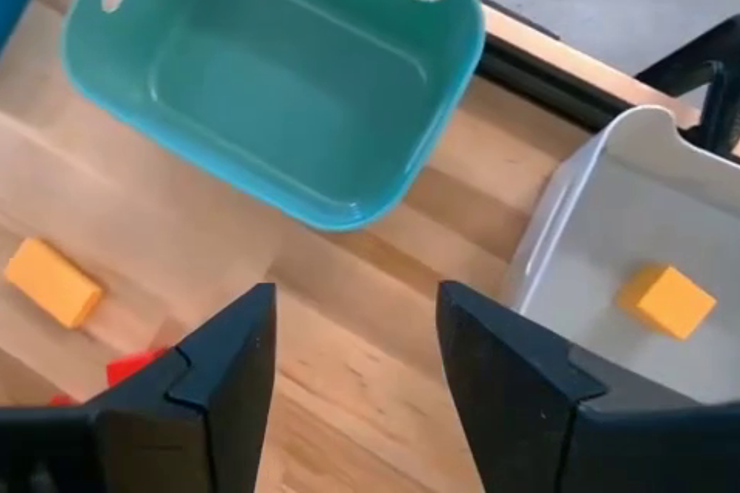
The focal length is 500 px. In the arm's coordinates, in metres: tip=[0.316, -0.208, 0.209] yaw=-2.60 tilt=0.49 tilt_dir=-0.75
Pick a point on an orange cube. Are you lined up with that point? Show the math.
Orange cube: pixel (661, 297)
Spot straight below the gripper: (380, 281)
Offset right in the picture ≈ 0.159 m
Offset up in the picture ≈ -0.007 m
Picture right, in the arm's axes = (cos(yaw), sin(yaw)) = (cos(-2.60), sin(-2.60)) = (-0.857, -0.516)
Picture up, in the arm's axes = (-sin(yaw), cos(yaw)) = (0.516, -0.857)
Move = offset right · picture right + offset up · picture up = 0.159 · (-0.857, -0.516) + (-0.007) · (0.516, -0.857) = (-0.140, -0.076) m
Target = tip + move = (0.316, -0.208) + (-0.140, -0.076) = (0.176, -0.284) m
Distance to move = √((-0.140)² + (-0.076)²) = 0.159 m
Lined up (within 0.02 m)? 0.159 ≥ 0.02, so no
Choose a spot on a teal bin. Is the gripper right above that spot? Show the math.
Teal bin: pixel (283, 67)
Spot straight below the gripper: (380, 281)
Offset right in the picture ≈ -0.063 m
Offset up in the picture ≈ 0.143 m
Picture right, in the arm's axes = (cos(yaw), sin(yaw)) = (cos(-2.60), sin(-2.60)) = (-0.857, -0.516)
Picture up, in the arm's axes = (-sin(yaw), cos(yaw)) = (0.516, -0.857)
Move = offset right · picture right + offset up · picture up = -0.063 · (-0.857, -0.516) + 0.143 · (0.516, -0.857) = (0.128, -0.090) m
Target = tip + move = (0.316, -0.208) + (0.128, -0.090) = (0.444, -0.298) m
Distance to move = √(0.128² + (-0.090)²) = 0.156 m
Lined up (within 0.02 m)? 0.156 ≥ 0.02, so no
